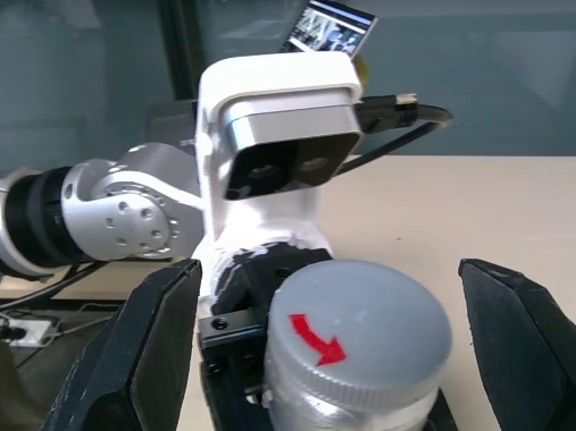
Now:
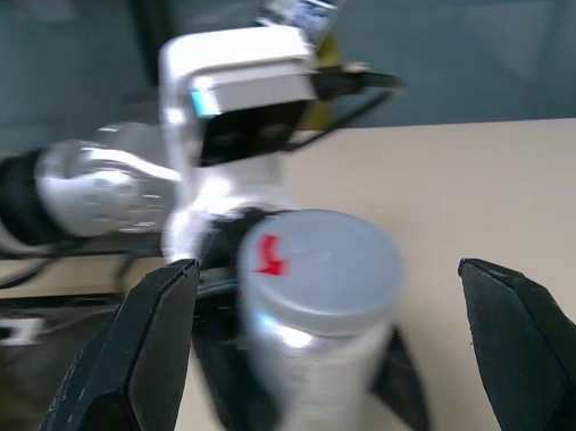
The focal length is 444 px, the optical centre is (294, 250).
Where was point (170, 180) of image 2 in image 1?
[195, 208]
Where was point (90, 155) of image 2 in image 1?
[114, 177]
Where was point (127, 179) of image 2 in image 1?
[151, 204]
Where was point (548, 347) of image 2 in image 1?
on the gripper
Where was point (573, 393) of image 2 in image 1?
on the gripper
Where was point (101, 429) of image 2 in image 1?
on the gripper
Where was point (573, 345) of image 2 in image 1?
on the gripper
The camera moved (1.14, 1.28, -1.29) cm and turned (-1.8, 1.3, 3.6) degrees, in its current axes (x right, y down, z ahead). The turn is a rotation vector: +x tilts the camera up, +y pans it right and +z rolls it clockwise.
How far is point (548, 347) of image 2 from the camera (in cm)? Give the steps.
In image 1: it moves with the camera, so can't triangulate
Depth ≈ 8.1 cm
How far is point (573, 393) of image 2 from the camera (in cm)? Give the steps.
In image 1: it moves with the camera, so can't triangulate
Depth ≈ 7.4 cm
